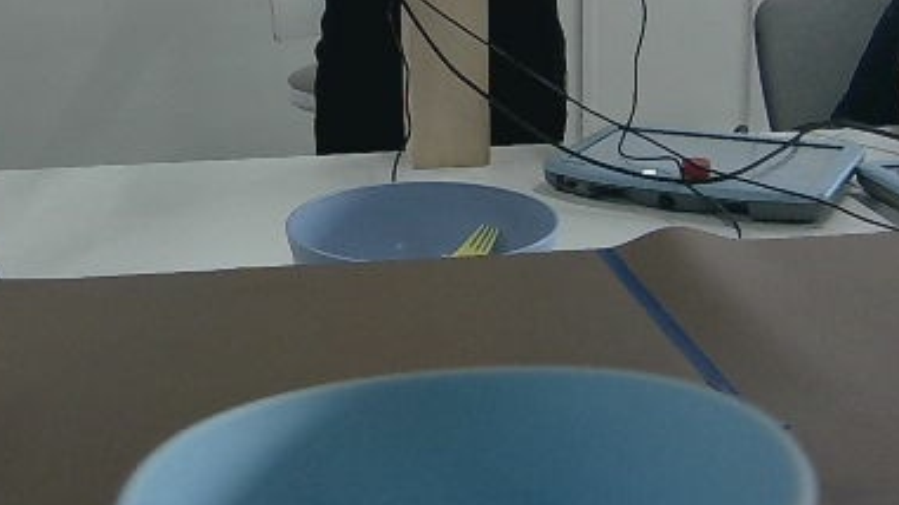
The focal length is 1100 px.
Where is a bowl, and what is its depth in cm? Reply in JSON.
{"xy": [411, 218], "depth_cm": 84.8}
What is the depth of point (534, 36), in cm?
152.4
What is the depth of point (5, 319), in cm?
56.1
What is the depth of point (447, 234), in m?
0.834
